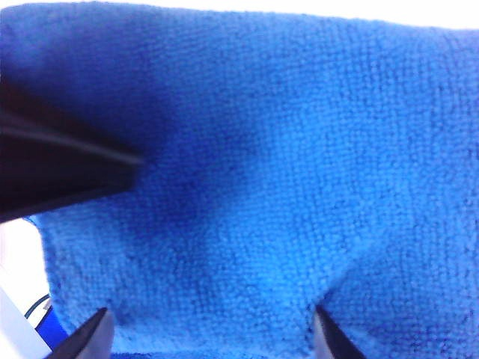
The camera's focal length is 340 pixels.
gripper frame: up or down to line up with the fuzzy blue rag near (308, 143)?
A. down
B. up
B.

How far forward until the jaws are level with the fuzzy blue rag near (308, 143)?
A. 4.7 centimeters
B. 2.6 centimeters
B.

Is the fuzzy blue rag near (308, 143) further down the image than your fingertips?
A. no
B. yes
A.

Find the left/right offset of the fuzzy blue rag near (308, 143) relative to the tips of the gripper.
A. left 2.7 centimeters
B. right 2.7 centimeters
B.

